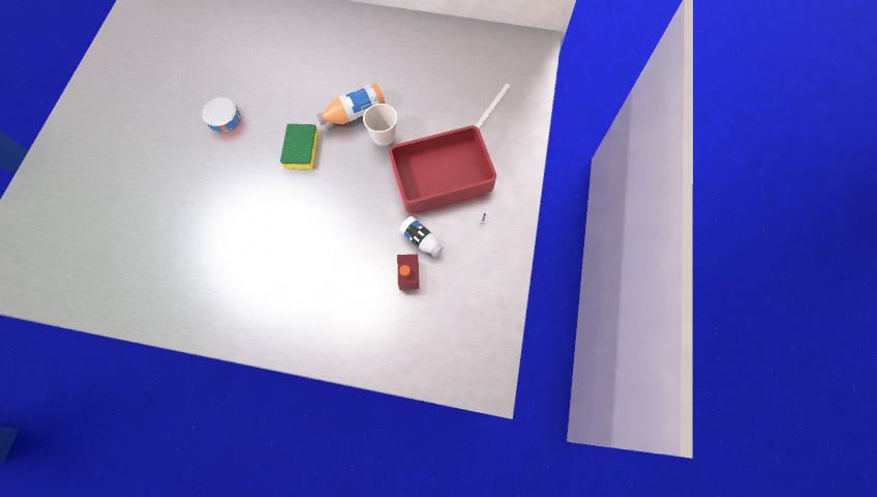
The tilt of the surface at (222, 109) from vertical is 90°.
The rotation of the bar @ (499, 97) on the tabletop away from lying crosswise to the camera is 57°.
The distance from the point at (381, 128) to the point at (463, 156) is 22.5cm.
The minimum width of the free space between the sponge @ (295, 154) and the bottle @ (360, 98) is 1.2cm.
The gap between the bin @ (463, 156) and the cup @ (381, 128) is 3.2cm.
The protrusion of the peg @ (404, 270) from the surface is 1.4cm.
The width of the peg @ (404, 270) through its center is 2.2cm.
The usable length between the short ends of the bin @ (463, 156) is 21.0cm.
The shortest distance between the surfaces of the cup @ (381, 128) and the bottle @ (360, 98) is 3.0cm.
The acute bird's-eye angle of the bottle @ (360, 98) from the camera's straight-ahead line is 63°.
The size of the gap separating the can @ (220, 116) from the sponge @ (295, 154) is 13.6cm.
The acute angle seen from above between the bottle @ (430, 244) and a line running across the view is 43°.
